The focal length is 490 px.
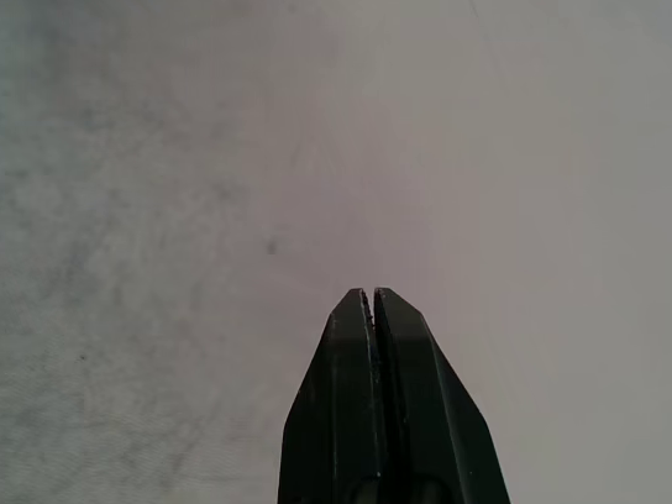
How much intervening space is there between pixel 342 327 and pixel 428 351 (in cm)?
1.5

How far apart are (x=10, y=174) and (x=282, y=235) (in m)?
0.084

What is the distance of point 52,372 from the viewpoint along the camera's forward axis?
0.434 ft

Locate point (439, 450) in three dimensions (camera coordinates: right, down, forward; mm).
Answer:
(14, 26, 66)

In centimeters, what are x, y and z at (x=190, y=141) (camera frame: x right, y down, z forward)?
(-4.8, -3.7, 15.7)

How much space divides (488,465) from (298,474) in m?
0.026

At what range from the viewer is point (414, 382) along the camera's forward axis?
0.074m

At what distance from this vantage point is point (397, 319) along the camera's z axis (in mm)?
86

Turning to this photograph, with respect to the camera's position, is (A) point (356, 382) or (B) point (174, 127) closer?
(A) point (356, 382)

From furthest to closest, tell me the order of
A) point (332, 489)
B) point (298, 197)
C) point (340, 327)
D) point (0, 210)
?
point (298, 197) > point (0, 210) > point (340, 327) > point (332, 489)

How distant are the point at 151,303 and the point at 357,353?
9.0 cm

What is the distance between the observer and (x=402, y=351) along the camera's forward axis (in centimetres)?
7.8

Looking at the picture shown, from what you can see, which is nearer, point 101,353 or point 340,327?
point 340,327

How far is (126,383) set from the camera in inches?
5.51

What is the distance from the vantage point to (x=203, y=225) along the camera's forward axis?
0.512 ft

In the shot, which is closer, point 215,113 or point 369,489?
point 369,489

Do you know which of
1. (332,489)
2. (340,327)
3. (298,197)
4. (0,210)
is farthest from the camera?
(298,197)

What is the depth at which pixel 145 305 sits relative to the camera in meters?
0.145

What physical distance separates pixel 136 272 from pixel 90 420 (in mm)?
44

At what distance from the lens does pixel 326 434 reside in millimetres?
67

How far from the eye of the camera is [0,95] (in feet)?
0.429

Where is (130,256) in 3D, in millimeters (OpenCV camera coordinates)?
(-63, 1, 145)
